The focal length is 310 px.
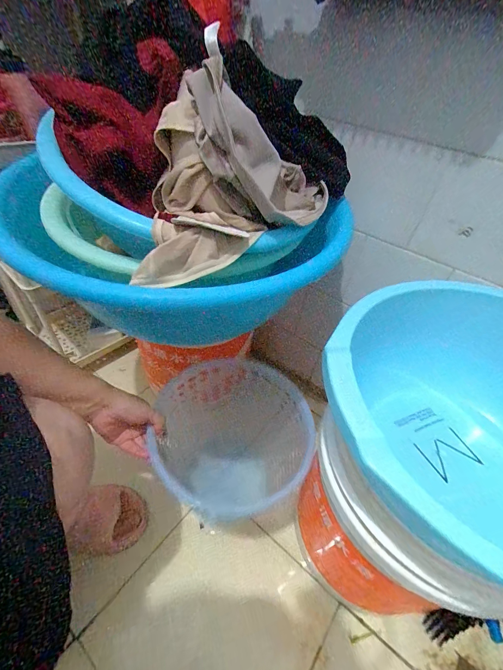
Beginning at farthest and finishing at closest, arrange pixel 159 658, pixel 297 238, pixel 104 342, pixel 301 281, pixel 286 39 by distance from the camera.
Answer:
pixel 104 342 → pixel 286 39 → pixel 159 658 → pixel 301 281 → pixel 297 238

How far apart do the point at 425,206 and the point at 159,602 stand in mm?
782

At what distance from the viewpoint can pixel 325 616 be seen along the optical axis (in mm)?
520

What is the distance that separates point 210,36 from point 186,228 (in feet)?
0.62

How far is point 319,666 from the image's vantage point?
47.5 centimetres

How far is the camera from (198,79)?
11.41 inches

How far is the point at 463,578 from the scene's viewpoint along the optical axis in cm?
27.7

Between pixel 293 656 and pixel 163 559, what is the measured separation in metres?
0.26

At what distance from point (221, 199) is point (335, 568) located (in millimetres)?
586

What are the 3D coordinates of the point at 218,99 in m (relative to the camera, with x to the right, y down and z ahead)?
(-0.029, -0.204, 0.267)

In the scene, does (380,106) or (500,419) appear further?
(380,106)

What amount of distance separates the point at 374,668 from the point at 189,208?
0.72 metres

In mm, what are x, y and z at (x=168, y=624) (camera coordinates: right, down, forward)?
(-135, 470, 500)

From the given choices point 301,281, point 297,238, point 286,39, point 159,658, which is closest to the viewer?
point 297,238

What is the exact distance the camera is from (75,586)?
50.1 cm

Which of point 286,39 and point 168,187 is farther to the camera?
point 286,39

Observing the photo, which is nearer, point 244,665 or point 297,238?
point 297,238

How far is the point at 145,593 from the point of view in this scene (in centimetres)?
52.0

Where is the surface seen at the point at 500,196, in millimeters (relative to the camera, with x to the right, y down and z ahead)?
(341, -190, 422)

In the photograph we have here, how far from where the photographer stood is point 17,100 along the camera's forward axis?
1.320ft

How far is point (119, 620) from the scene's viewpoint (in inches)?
19.39

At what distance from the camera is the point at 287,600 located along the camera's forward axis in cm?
53.2

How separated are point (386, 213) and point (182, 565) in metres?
0.72
